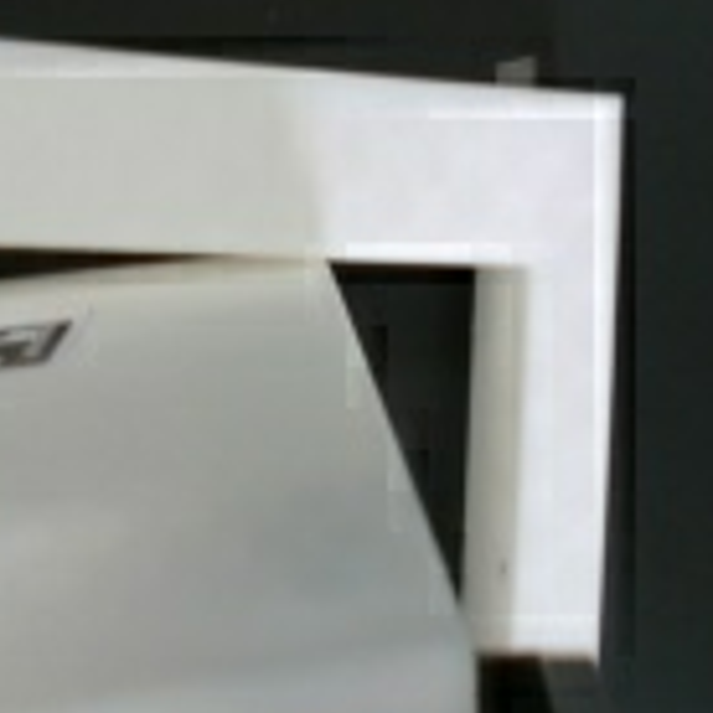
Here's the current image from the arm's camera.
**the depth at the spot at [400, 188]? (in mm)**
159 millimeters

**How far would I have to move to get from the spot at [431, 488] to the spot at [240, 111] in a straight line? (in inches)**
3.1 inches

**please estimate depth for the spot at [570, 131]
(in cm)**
16.7 centimeters

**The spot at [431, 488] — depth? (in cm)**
20.0 centimeters

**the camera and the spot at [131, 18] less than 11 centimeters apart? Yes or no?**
No

